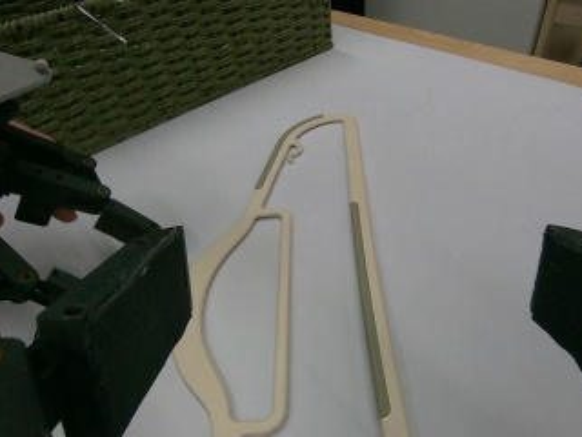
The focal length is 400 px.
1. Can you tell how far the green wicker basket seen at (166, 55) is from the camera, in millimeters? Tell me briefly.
390 mm from the camera.
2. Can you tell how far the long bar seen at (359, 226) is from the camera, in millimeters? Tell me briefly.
266 mm from the camera.
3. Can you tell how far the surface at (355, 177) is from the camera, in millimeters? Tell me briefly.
307 mm from the camera.
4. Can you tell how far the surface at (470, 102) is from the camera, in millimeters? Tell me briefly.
369 mm from the camera.
